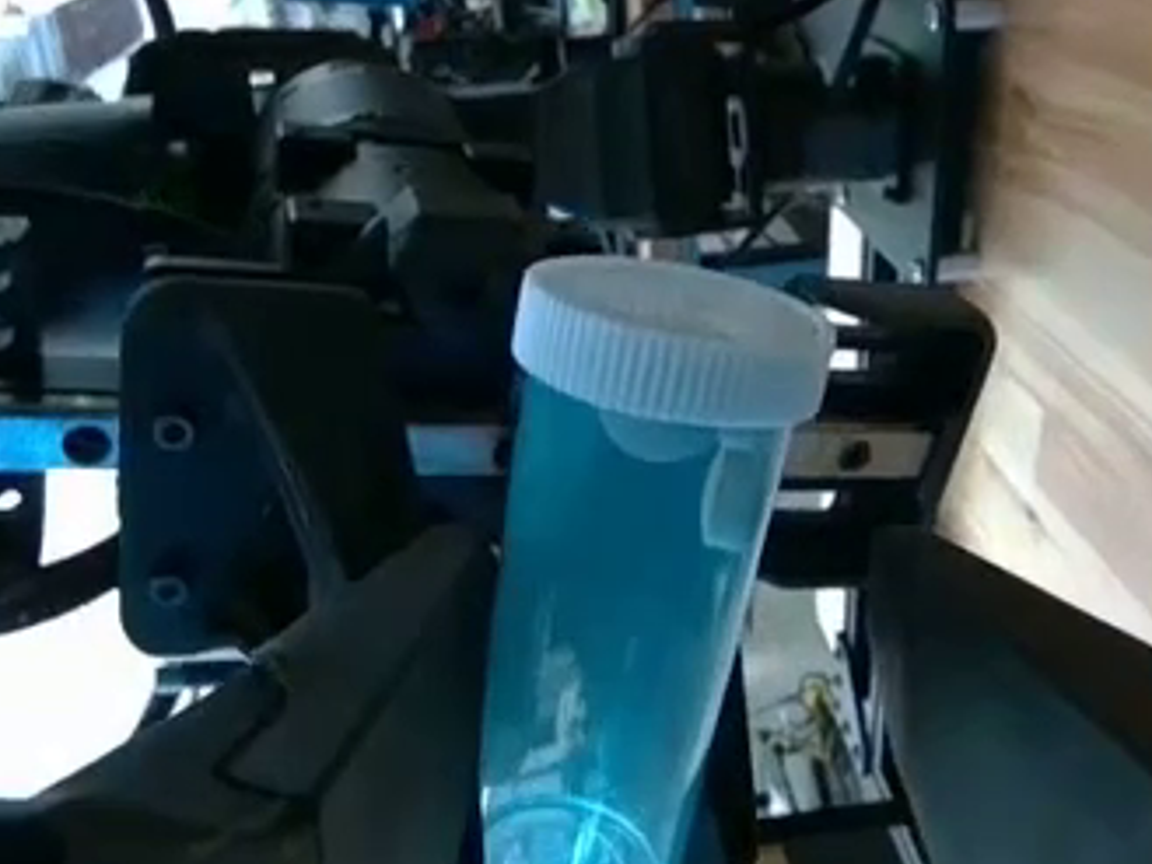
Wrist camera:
Relative to the camera, the white ribbed cap at (670, 341) sits at a depth of 9 cm.
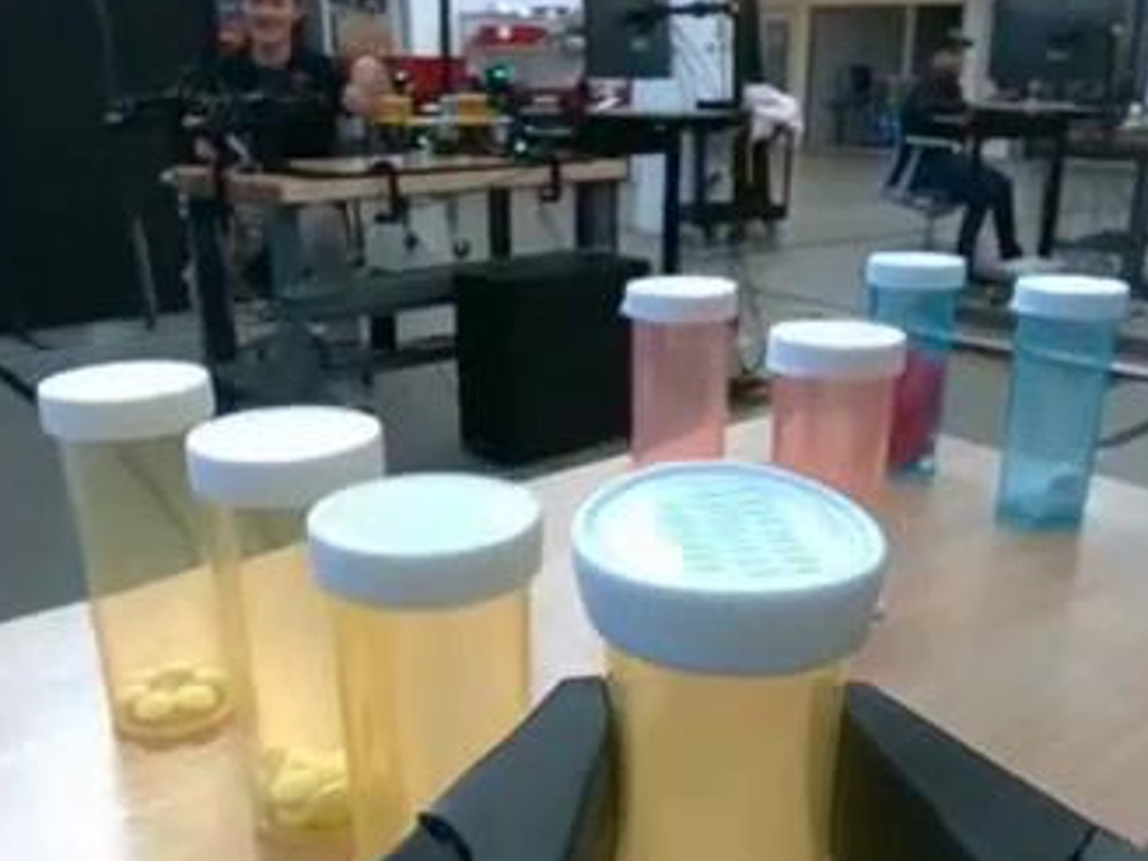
Relative to the camera, the white cap at (722, 551) sits at a depth of 9 cm.
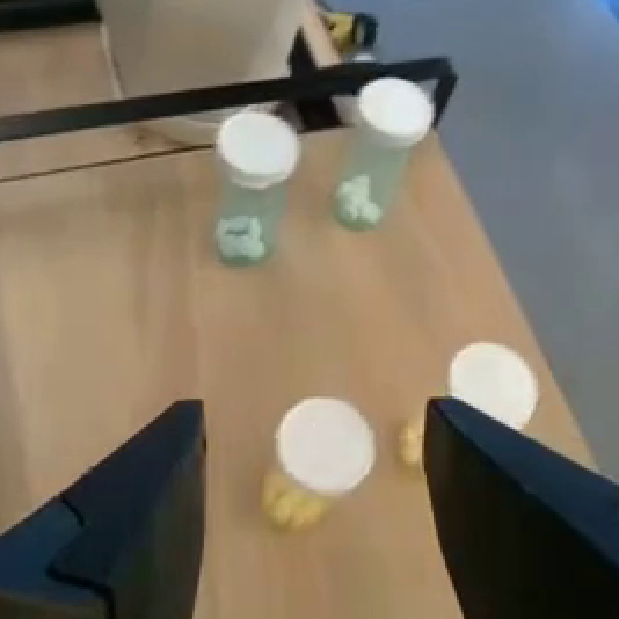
Relative to the camera, the white cap at (258, 147) sits at a depth of 25 cm.
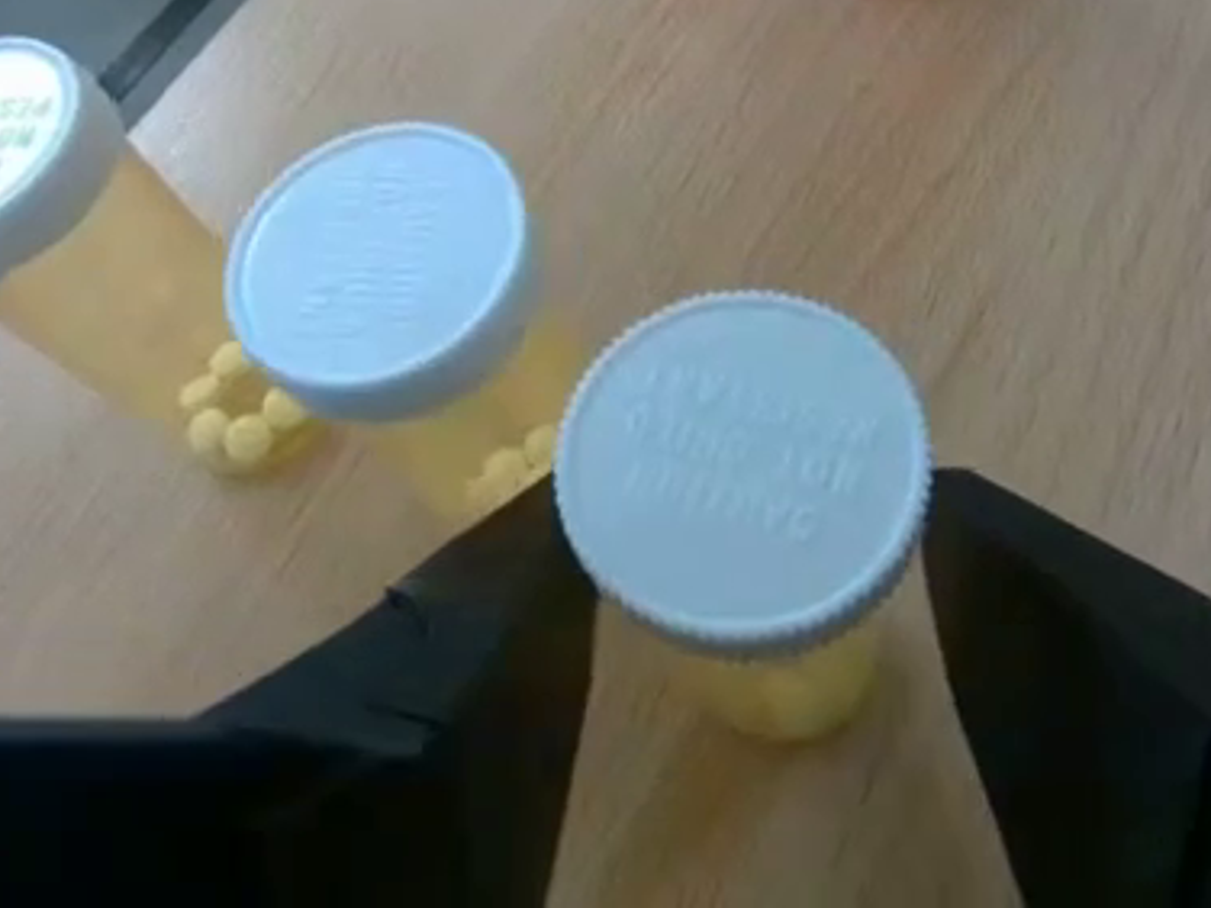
Relative to the camera, the white cap at (739, 439) sits at a depth of 7 cm.
